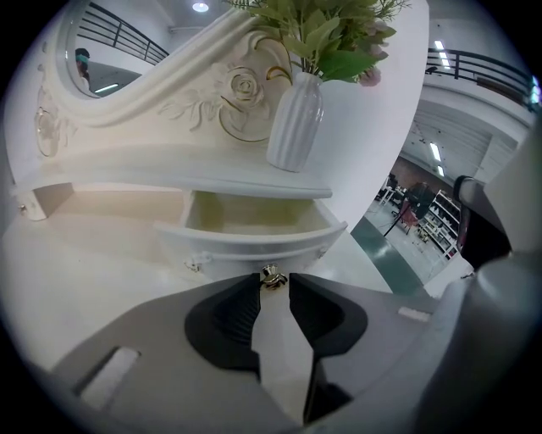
<question>Of pixel (x=380, y=169) and the vase at (x=294, y=127), is the latter farther from the camera? Return a boolean.</question>
<answer>false</answer>
<question>the depth at pixel (x=327, y=108)?</question>
<answer>21.8cm</answer>
<question>What is the distance between the camera and pixel (x=178, y=141)?</question>
<answer>15.9cm</answer>
